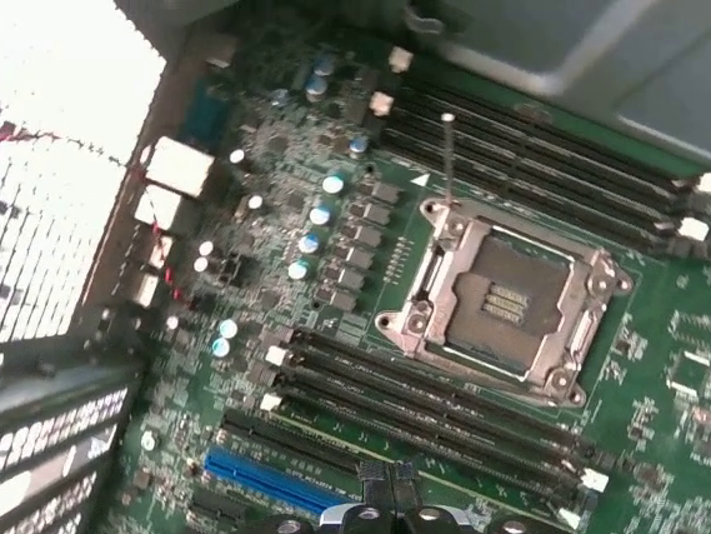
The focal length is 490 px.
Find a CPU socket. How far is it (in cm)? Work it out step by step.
Position in the image: (504, 309)
Edges: (418, 270), (592, 336)
Span in pixels = √((592 - 418)² + (336 - 270)²) = 186 px
Real span ≈ 8.4 cm
Distance from the camera = focal length × real span / span in pixels = 490 × 8.4 / 186 = 22.1 cm
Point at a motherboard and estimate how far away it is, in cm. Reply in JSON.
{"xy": [434, 272], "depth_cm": 22.1}
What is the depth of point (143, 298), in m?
0.212
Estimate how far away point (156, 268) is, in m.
0.214
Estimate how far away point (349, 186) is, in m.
0.223
